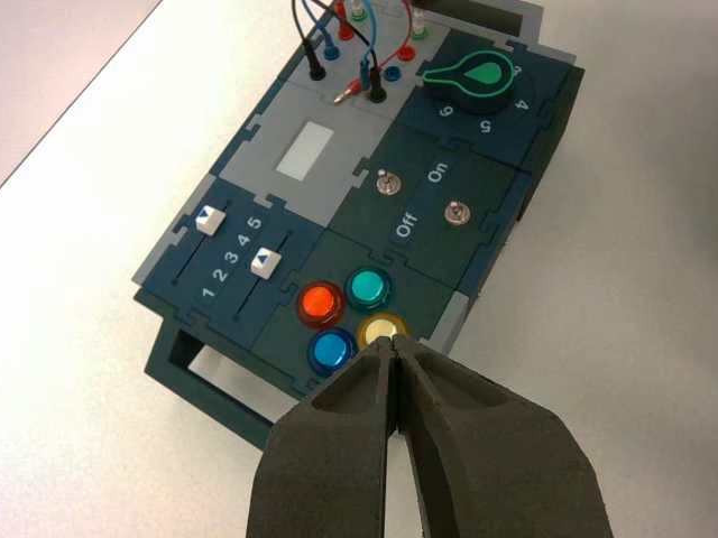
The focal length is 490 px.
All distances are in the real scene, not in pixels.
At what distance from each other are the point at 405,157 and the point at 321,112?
0.080 meters

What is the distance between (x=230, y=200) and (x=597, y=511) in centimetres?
33.3

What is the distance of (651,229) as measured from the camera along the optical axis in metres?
0.399

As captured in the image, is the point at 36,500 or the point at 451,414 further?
the point at 36,500

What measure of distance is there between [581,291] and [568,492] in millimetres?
353

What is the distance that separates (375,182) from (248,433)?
0.626ft

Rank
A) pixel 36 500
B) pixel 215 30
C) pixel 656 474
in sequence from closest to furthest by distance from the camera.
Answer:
pixel 656 474 → pixel 36 500 → pixel 215 30

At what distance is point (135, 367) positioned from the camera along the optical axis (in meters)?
0.421

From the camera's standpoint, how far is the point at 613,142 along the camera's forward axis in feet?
1.416

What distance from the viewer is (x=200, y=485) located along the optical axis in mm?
379

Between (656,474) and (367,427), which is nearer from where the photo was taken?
(367,427)

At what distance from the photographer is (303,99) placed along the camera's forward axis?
0.388m

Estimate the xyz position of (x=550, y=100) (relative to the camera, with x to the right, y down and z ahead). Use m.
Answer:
(0.140, -0.124, 0.354)

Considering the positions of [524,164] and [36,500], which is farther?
[36,500]

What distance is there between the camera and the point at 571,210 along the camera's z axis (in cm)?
41.5

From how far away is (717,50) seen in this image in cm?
44.9

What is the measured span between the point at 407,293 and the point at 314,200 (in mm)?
98

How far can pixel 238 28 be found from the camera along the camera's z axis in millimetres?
545

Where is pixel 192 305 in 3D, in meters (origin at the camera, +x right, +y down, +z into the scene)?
(-0.115, 0.025, 0.337)

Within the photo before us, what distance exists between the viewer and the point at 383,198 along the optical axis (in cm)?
34.6

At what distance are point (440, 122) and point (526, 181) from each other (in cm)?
7.8

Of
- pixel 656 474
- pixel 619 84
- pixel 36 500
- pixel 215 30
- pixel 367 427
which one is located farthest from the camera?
pixel 215 30

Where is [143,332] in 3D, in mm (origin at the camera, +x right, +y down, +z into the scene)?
(-192, 57, 432)
